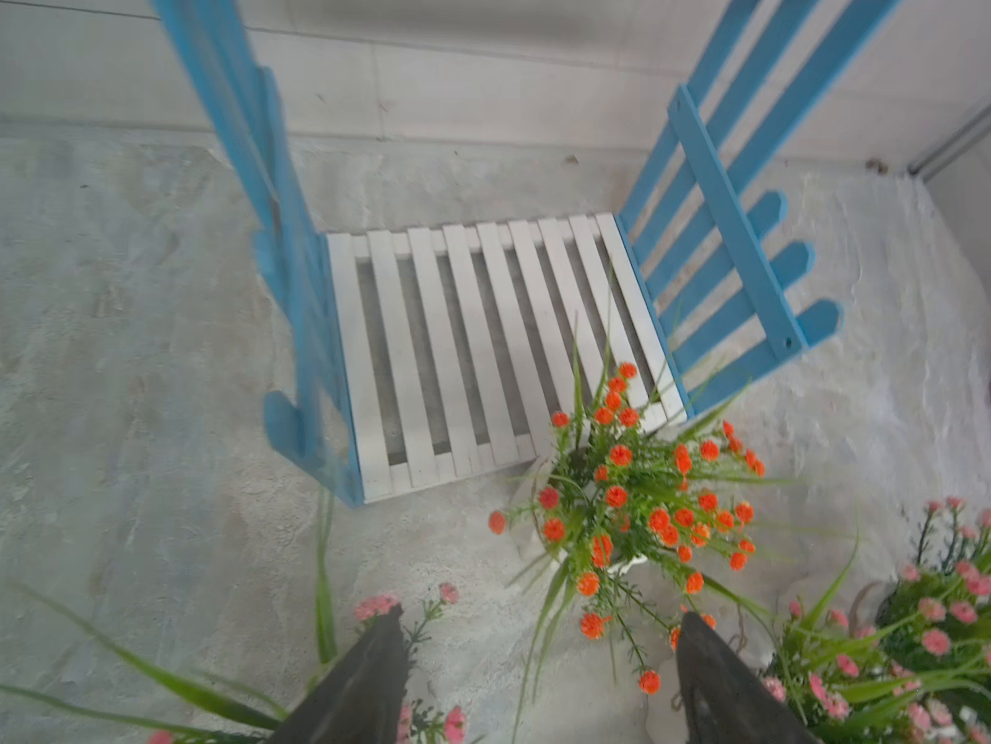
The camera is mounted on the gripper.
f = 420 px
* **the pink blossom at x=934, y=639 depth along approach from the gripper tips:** 0.10m.
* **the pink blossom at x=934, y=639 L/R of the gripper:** Right.
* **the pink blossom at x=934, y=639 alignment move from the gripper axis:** Right 0.23m / down 0.15m.
